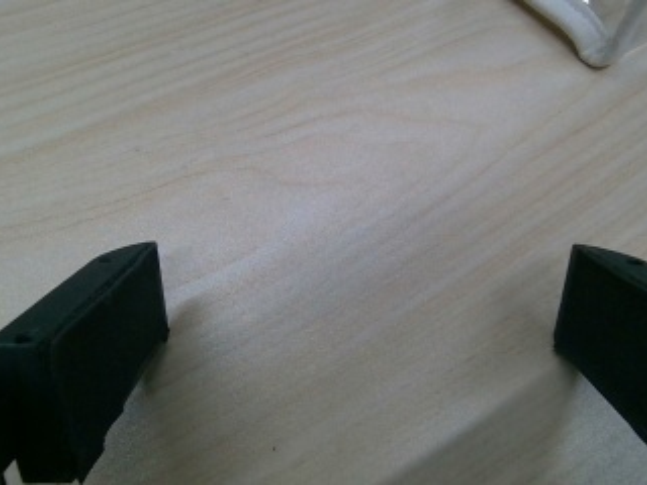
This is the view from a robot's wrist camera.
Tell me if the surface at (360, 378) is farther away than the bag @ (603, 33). no
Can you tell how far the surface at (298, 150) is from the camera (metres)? approximately 0.120m
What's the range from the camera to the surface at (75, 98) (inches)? approximately 5.1in
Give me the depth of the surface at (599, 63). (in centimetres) approximately 13.5cm
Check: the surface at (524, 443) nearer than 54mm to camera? no
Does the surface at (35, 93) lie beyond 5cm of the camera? yes
